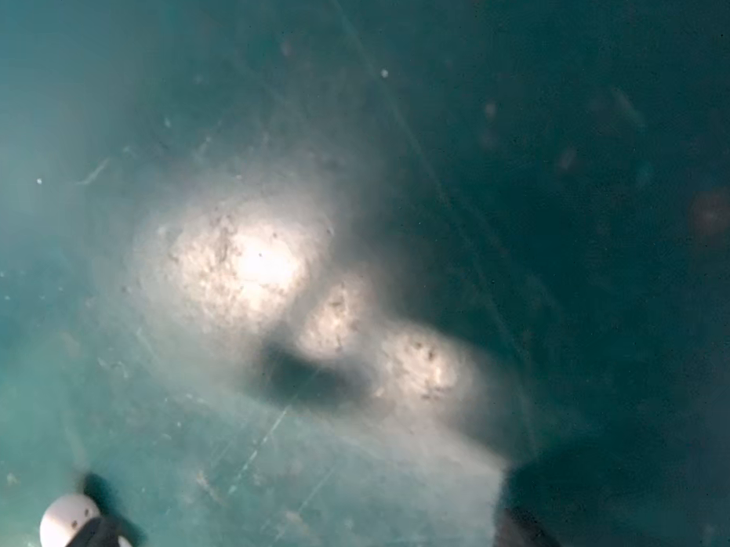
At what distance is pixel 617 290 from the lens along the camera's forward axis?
0.09m

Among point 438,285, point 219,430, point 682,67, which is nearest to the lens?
point 682,67

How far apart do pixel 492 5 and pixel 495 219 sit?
3.0 centimetres

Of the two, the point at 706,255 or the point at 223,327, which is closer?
the point at 706,255

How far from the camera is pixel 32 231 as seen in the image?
0.12m

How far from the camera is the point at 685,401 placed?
0.296 ft

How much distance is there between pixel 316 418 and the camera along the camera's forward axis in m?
0.11

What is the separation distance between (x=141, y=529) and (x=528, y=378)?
0.371ft

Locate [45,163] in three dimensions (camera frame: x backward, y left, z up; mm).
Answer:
(-108, 72, 23)

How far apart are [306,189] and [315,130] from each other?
1.0cm

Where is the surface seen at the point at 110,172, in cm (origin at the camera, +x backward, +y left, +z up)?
(-10.4, 5.4, 2.0)

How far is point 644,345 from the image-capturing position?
89 mm

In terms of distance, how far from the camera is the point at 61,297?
0.12 m

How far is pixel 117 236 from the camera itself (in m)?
0.11

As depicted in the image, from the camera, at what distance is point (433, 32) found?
0.261ft

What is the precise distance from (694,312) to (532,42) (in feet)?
0.14

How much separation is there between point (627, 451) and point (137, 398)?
0.338 feet

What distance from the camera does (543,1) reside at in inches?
2.94

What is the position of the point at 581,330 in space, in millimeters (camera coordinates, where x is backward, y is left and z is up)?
(-90, -33, -8)

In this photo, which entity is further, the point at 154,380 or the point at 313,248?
the point at 154,380

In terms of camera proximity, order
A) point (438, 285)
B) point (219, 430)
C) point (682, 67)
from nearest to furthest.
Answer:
point (682, 67)
point (438, 285)
point (219, 430)

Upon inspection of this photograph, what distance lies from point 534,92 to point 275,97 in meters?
0.04
